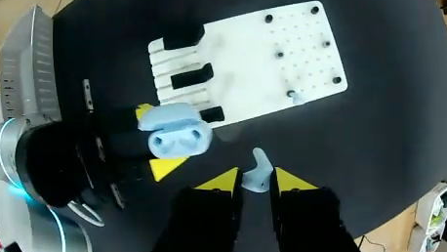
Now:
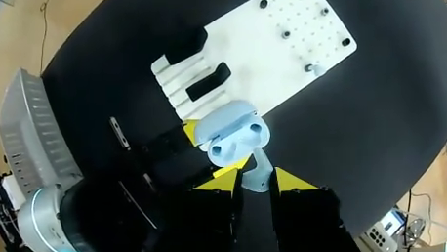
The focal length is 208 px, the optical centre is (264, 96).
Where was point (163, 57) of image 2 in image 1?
[161, 39]
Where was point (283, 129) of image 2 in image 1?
[249, 142]
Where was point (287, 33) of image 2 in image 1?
[281, 54]
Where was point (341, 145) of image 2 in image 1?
[298, 175]
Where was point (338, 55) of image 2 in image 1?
[324, 90]
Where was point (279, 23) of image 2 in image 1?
[277, 42]
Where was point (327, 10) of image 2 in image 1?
[329, 43]
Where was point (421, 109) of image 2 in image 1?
[392, 167]
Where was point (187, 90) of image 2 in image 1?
[172, 77]
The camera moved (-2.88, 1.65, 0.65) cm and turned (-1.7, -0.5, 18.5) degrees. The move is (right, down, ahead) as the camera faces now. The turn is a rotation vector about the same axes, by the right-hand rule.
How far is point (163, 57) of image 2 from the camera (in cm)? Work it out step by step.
In image 1: (161, 39)
Lens distortion: too large to triangulate
Depth by eye ≈ 28.0 cm
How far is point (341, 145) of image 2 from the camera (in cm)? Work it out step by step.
In image 1: (298, 175)
Lens distortion: too large to triangulate
Depth by eye ≈ 31.5 cm
